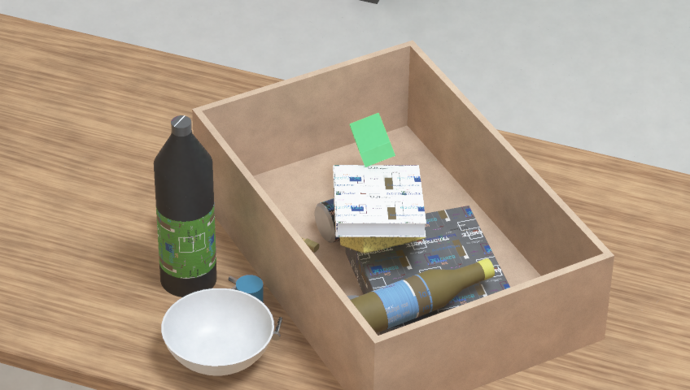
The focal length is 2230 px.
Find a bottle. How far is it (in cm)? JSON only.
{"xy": [418, 294], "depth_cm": 328.4}
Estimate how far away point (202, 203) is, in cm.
332.5
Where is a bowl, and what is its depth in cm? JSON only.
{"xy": [217, 331], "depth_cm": 336.9}
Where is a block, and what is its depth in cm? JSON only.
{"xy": [372, 140], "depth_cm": 350.0}
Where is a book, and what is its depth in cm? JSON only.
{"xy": [378, 201], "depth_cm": 339.3}
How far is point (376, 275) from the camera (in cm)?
339.2
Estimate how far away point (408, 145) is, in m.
3.720
